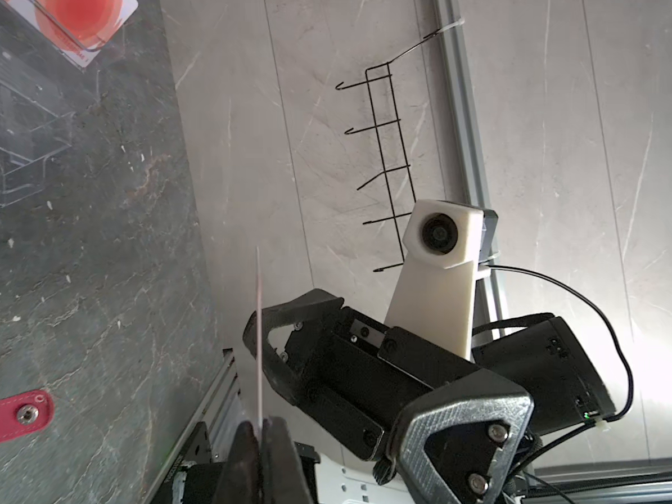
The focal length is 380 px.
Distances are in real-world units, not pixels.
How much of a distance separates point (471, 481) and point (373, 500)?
0.303 meters

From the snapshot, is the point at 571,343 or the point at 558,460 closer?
the point at 571,343

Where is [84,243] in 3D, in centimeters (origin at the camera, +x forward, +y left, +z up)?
(29.6, 22.1, 0.7)

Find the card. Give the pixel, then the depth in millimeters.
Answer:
[259,345], 180 millimeters

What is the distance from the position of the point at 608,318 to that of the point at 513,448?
26.22 inches

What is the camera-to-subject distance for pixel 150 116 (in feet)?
1.570

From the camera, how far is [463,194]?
0.694 meters

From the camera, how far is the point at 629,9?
685 mm

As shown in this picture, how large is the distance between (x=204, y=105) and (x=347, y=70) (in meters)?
0.266

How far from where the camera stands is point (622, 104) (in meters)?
0.701

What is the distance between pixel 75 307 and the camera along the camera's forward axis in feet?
0.899

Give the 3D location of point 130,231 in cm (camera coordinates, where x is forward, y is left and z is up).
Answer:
(38.0, 22.7, 2.1)

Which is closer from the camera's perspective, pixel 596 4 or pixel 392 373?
pixel 392 373

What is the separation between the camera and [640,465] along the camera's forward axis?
0.766m

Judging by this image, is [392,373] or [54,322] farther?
[54,322]

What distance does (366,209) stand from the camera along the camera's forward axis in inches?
27.47

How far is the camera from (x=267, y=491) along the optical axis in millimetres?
70

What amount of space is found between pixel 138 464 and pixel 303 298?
26.1 centimetres
